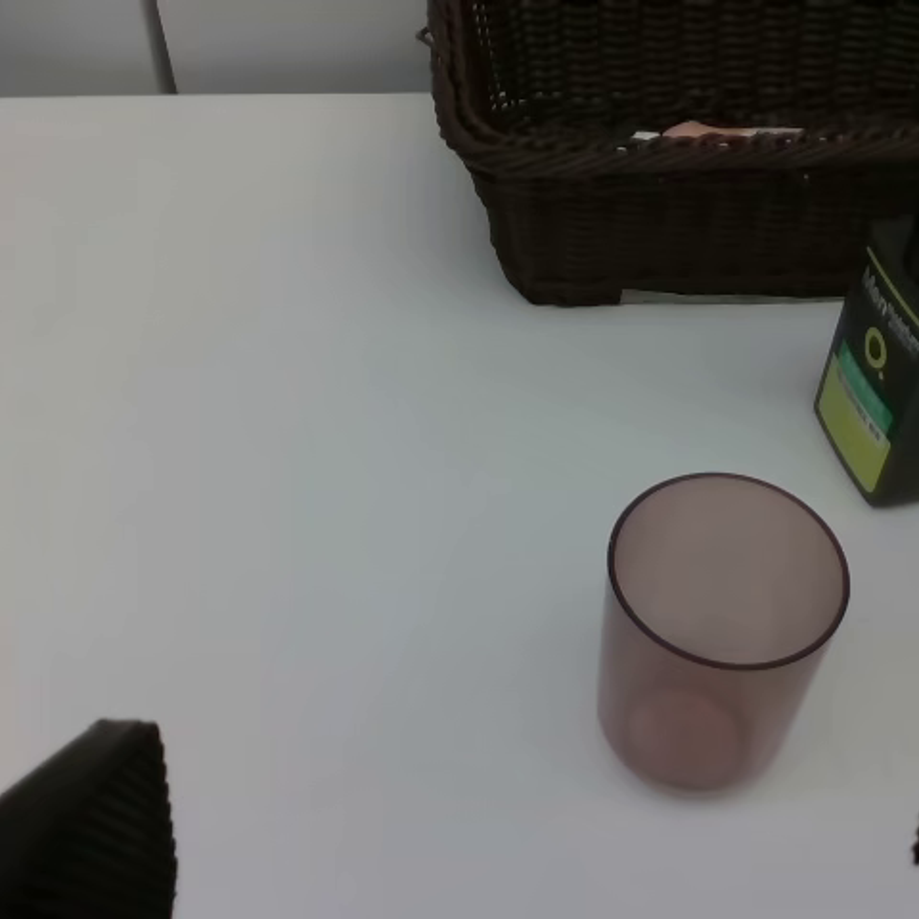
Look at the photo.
forward gap from the gripper tips along the approach axis to the cup = 23.2 centimeters
the cup offset from gripper (L/R) = 6.7 centimeters to the right
